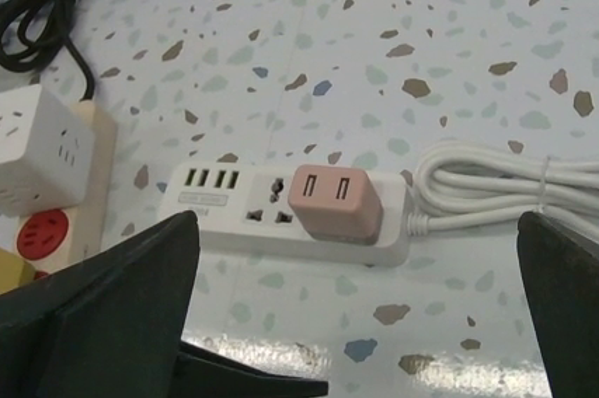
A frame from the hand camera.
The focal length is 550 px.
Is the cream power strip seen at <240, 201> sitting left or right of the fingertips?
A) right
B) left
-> B)
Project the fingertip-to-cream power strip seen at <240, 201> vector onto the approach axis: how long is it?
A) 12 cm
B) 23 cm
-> A)
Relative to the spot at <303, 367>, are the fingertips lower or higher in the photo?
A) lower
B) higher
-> B)
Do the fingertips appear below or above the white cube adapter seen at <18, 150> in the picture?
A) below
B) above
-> A)
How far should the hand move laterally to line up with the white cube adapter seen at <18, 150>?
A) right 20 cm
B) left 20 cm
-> B)
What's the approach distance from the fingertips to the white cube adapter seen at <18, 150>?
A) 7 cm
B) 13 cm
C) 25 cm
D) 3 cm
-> B)
